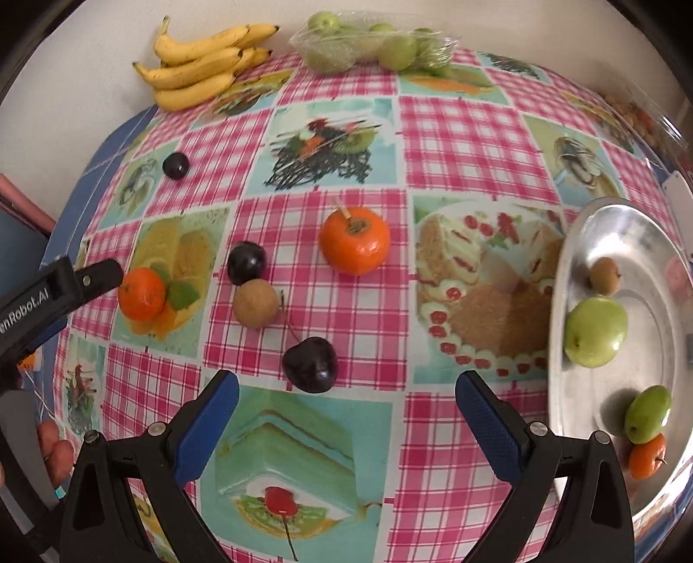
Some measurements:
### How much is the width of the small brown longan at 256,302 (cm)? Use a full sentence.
Side to side, the width of the small brown longan at 256,302 is about 2.5cm.

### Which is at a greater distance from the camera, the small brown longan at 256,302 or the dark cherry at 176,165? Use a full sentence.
Ranking the small brown longan at 256,302 and the dark cherry at 176,165 by depth, the farther comes out as the dark cherry.

